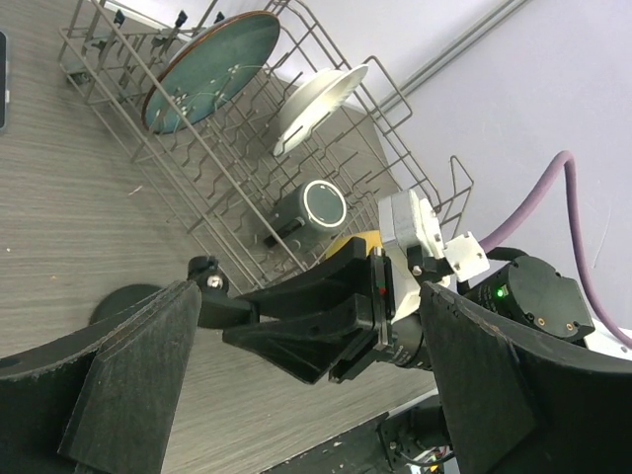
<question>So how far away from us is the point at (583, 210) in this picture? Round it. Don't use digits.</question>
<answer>thirty inches</answer>
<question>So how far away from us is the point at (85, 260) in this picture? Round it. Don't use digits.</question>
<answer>seventeen inches</answer>
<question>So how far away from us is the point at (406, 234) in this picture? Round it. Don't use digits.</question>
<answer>eight inches</answer>
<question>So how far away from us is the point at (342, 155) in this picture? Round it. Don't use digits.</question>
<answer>thirty-five inches</answer>
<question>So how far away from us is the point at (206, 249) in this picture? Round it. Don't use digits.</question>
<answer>twenty-one inches</answer>
